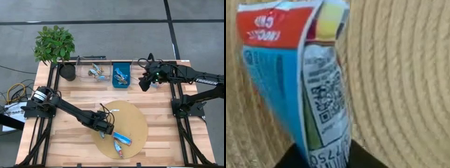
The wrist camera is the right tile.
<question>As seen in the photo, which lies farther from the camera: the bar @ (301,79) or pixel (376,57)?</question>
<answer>pixel (376,57)</answer>
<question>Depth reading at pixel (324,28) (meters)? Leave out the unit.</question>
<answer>0.076</answer>
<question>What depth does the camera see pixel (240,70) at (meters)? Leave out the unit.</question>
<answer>0.101</answer>
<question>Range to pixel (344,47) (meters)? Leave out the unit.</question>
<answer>0.113</answer>
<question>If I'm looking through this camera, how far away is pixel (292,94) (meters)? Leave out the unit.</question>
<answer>0.078</answer>
